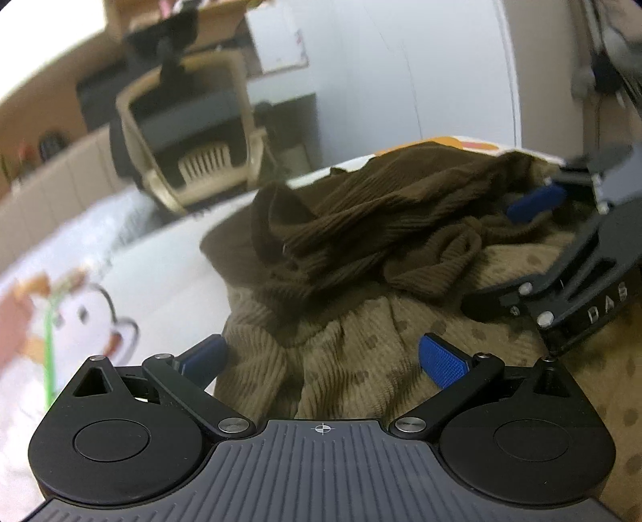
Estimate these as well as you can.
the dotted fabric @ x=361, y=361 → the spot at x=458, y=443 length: 99 mm
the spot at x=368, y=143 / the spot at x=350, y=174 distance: 1028 mm
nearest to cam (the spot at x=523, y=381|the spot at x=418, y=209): the spot at x=523, y=381
